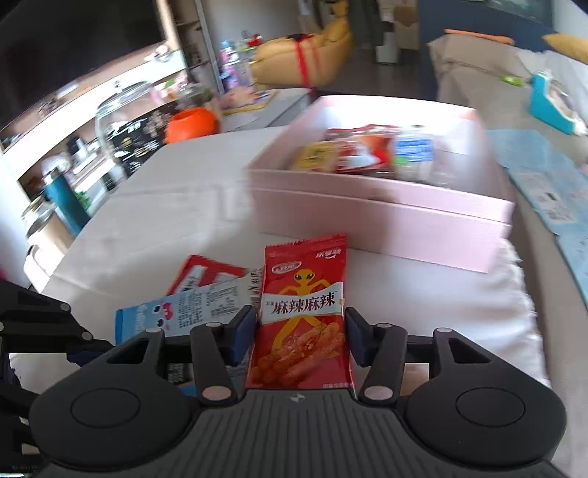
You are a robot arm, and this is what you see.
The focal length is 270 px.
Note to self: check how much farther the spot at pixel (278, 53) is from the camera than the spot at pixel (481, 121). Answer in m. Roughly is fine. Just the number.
1.19
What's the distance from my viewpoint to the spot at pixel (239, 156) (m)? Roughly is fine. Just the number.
0.37
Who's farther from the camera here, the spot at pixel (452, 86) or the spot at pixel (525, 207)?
spot at pixel (452, 86)
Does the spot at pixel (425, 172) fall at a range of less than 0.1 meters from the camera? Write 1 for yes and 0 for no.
0
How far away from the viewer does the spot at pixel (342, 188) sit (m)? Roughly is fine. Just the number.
0.18
